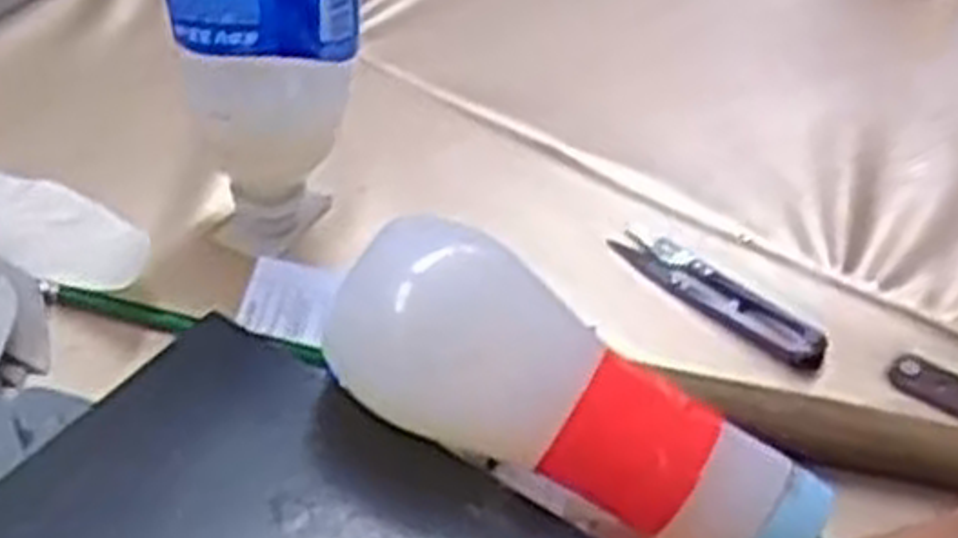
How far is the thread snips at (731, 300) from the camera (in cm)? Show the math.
Edge pixels: (616, 236), (824, 359)
Real span: about 10.0 cm
Apparent span = sqrt((824 - 616)^2 + (359 - 236)^2) = 242 px
Focal length: about 1430 px
Distance = focal length * real span / apparent span = 1430 * 10.0 / 242 = 59.1 cm
